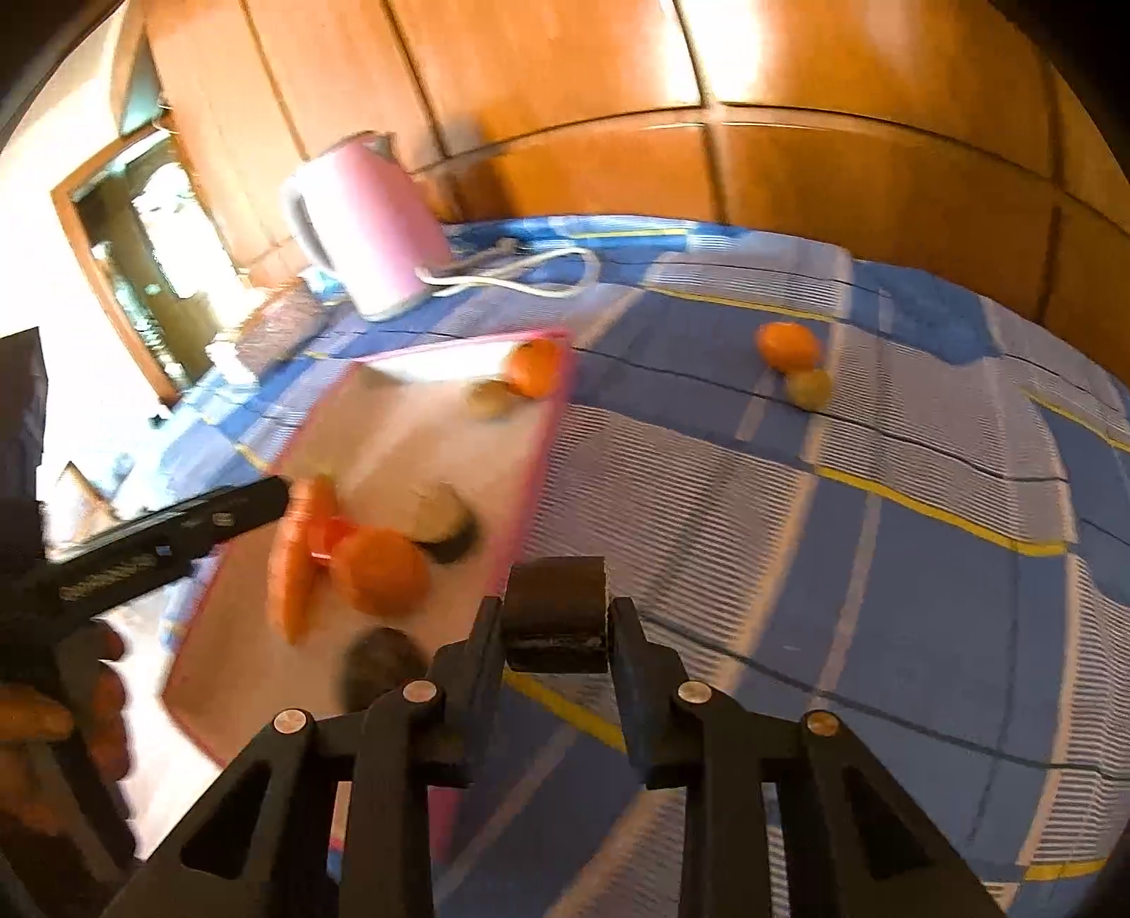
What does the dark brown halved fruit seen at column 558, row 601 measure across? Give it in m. Approximately 0.028 metres.
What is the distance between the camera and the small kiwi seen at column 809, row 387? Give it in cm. Maybe 20.6 centimetres.
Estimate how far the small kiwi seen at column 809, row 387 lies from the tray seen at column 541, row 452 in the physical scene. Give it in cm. My estimate is 15.3 centimetres.
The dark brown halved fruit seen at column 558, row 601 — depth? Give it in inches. Approximately 4.5 inches.
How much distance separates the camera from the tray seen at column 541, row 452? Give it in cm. It's about 21.0 centimetres away.
